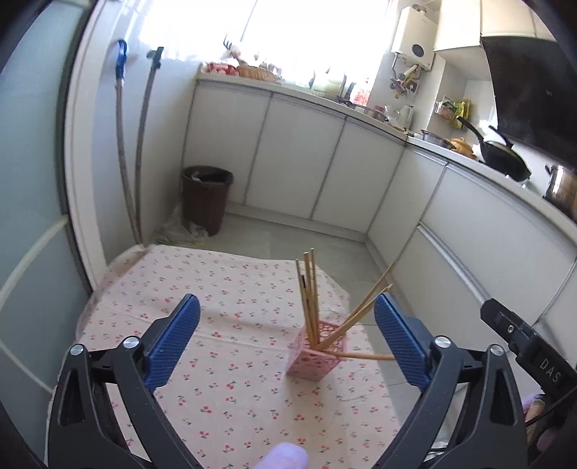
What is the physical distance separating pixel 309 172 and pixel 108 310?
3.637ft

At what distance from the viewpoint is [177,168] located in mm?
1043

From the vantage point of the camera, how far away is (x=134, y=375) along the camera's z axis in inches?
1.92

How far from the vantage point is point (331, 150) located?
1124mm

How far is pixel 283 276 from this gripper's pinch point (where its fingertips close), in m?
0.455

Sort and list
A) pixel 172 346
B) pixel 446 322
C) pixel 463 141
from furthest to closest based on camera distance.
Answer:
pixel 463 141 → pixel 446 322 → pixel 172 346

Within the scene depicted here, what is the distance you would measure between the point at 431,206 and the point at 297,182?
0.719 metres

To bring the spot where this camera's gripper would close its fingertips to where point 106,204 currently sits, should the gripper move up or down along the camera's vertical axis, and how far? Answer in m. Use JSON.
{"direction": "up", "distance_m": 0.125}

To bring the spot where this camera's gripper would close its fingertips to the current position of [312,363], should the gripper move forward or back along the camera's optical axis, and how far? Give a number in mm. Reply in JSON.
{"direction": "forward", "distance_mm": 193}

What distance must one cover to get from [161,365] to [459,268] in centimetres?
92.1

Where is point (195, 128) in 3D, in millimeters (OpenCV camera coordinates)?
(-490, -563, 1005)

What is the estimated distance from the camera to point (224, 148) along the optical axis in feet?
3.541

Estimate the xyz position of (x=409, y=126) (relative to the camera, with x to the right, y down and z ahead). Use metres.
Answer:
(0.959, -0.861, 1.418)

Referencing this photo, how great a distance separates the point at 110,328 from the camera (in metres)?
0.296

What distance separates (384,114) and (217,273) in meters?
1.511

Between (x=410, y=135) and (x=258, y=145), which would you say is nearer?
(x=258, y=145)

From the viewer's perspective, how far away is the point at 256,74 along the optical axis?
3.149 feet

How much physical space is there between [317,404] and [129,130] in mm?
851

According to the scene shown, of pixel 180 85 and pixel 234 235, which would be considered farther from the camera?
pixel 234 235

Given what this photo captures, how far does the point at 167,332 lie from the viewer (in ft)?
0.250

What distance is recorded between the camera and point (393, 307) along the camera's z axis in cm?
9.6

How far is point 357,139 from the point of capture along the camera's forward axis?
3.588 feet

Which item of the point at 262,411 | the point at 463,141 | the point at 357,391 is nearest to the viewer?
the point at 262,411

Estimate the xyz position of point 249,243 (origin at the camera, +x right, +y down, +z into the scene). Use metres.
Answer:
(-0.197, 0.041, 1.132)

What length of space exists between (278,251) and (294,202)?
318mm

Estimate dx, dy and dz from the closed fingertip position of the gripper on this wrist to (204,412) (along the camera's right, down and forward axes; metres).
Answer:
(-0.130, 0.241, 0.116)

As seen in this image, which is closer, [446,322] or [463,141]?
[446,322]
